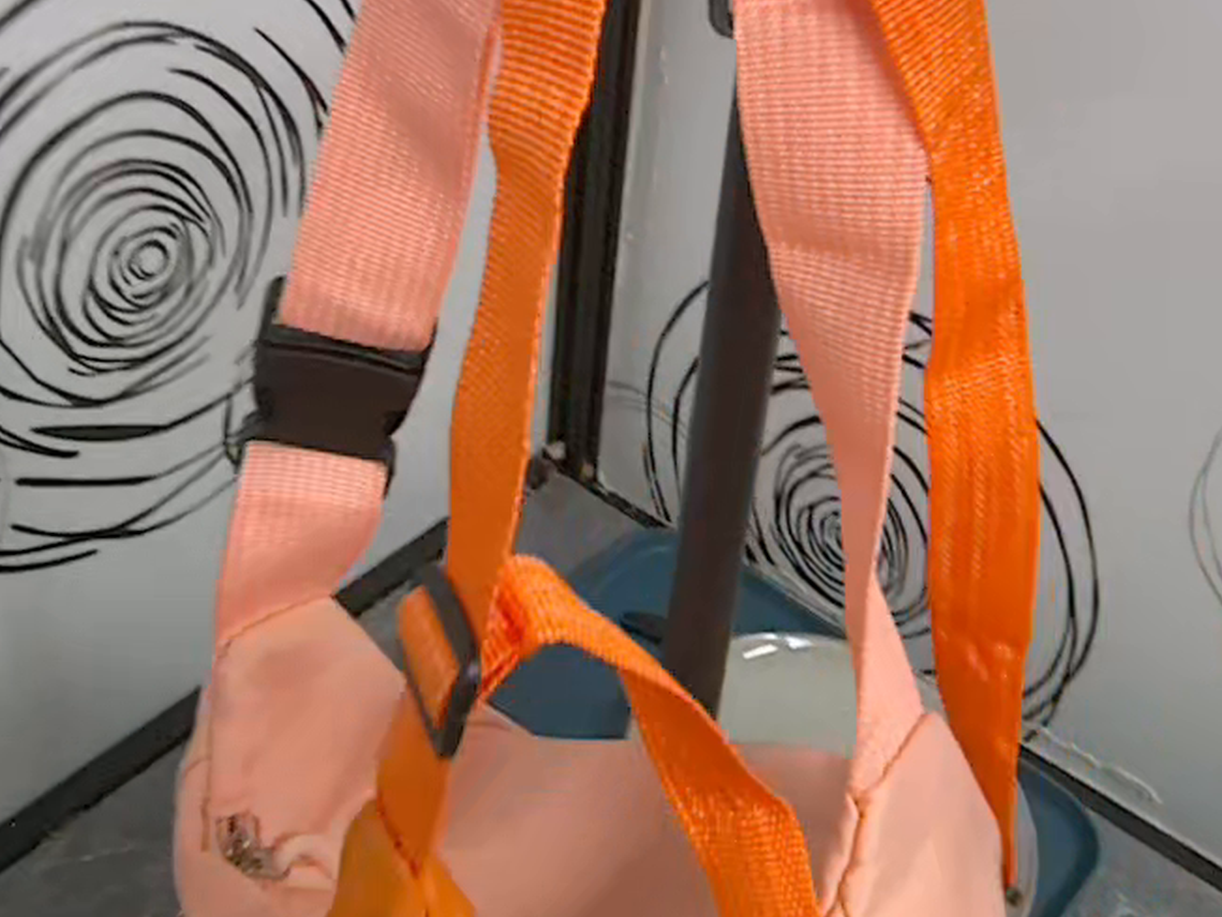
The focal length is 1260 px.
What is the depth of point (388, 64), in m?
0.28
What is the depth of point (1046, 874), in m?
0.61
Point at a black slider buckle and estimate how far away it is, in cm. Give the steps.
Pixel: (328, 392)
Endpoints: (256, 357), (412, 404)
Apparent size = √((412 − 256)² + (404 − 357)²) = 163 px
True size ≈ 4.0 cm
Distance from the camera = focal length × true size / apparent size = 1260 × 4.0 / 163 = 30.9 cm
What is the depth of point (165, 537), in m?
0.67
